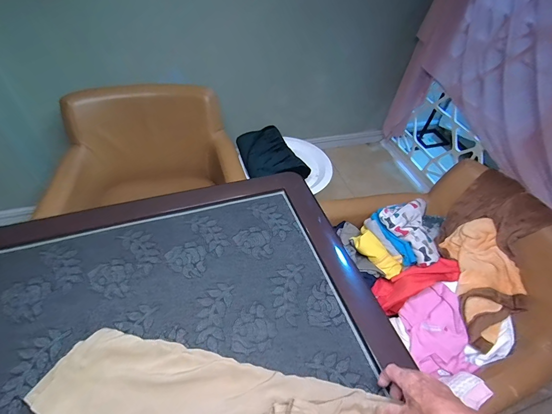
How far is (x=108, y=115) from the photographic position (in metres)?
1.13

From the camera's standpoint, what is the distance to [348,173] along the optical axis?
211.0 centimetres

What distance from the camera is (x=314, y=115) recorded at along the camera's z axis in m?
2.14

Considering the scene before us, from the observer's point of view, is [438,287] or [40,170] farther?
[40,170]

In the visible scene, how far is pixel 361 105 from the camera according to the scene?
80.39 inches

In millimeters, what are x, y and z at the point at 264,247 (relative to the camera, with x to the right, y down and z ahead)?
(-30, 103, 773)

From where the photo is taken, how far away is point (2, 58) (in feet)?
4.50

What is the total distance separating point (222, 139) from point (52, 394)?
2.948 ft

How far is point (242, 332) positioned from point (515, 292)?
0.76 meters

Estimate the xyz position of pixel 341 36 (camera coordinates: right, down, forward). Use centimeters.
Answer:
(37.8, -98.9, 176.4)

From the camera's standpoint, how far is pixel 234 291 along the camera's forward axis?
687 mm

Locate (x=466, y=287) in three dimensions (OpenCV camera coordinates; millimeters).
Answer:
(525, 222, 838)

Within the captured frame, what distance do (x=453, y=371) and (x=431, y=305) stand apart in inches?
6.68

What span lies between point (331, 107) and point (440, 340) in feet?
5.39

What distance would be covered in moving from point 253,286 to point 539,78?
1.33 meters

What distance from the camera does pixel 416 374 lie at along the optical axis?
492mm

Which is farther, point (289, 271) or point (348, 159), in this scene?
point (348, 159)

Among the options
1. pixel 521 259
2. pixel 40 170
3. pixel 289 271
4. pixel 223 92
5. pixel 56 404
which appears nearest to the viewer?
pixel 56 404

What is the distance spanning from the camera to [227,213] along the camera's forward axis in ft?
2.74

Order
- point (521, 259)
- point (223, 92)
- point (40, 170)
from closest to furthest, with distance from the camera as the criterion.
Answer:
point (521, 259)
point (40, 170)
point (223, 92)

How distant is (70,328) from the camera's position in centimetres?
61.6

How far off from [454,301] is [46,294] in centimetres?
100.1

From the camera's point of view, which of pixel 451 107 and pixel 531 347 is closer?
pixel 531 347
